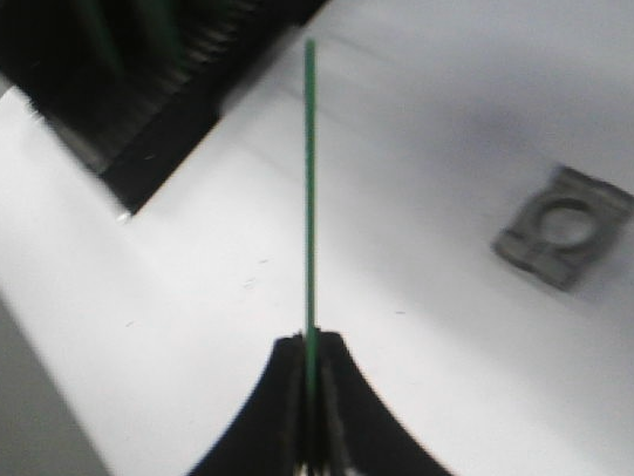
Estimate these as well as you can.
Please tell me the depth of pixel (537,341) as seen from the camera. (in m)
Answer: 0.265 m
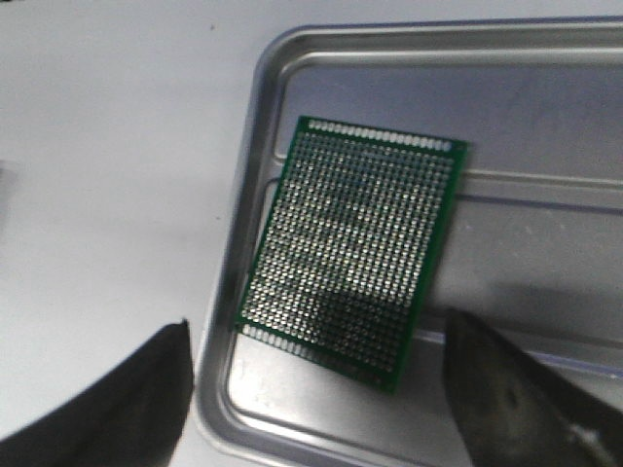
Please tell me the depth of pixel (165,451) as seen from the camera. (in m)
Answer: 0.100 m
